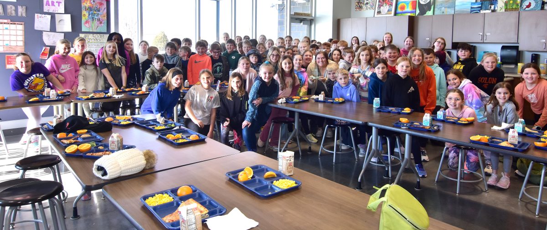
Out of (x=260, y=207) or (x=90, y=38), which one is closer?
(x=260, y=207)

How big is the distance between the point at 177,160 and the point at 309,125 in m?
3.73

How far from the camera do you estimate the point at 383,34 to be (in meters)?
10.5

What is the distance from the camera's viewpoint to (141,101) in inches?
253

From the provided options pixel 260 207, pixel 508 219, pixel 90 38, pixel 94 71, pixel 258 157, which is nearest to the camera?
pixel 260 207

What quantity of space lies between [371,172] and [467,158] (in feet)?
3.65

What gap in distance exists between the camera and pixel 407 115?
4.06 meters

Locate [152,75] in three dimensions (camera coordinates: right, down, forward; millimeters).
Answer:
(-1841, -599, 6102)

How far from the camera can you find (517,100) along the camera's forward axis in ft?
15.9

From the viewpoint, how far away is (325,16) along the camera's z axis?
38.1 feet

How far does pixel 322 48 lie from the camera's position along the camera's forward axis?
8531 mm

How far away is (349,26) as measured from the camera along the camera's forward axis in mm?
11312

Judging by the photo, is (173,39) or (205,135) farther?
(173,39)

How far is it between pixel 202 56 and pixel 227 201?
5145mm

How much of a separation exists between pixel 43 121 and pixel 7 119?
0.55 metres

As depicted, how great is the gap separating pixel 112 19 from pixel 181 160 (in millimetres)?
5837

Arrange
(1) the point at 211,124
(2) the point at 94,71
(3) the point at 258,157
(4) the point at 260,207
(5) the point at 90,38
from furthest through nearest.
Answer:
(5) the point at 90,38
(2) the point at 94,71
(1) the point at 211,124
(3) the point at 258,157
(4) the point at 260,207

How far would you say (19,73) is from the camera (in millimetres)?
4941

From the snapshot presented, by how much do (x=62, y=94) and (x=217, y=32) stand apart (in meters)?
5.31

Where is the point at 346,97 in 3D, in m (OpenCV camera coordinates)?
(0.95, -0.22, 5.19)

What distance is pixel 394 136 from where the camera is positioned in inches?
178

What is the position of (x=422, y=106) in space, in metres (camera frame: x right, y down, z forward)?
(1.87, -0.11, 5.00)
